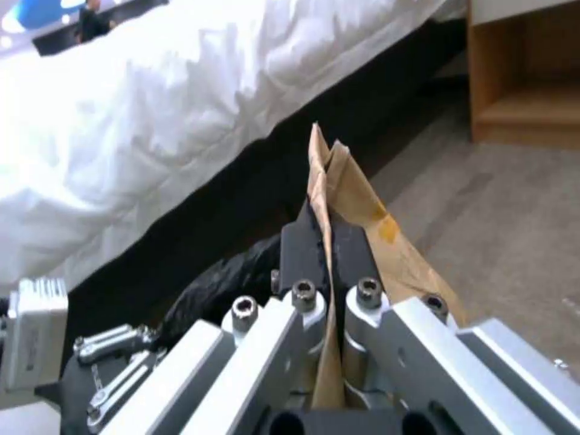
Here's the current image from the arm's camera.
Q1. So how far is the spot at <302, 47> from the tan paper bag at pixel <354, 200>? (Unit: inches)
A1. Roughly 20.6 in.

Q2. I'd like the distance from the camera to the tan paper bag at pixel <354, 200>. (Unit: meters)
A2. Roughly 0.153 m.

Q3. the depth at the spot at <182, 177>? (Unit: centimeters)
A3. Roughly 53.2 cm.

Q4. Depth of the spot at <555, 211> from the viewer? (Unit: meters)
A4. Roughly 0.639 m.

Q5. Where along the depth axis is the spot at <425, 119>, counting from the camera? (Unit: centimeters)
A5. Roughly 121.9 cm.

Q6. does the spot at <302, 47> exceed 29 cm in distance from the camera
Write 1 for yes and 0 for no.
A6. 1

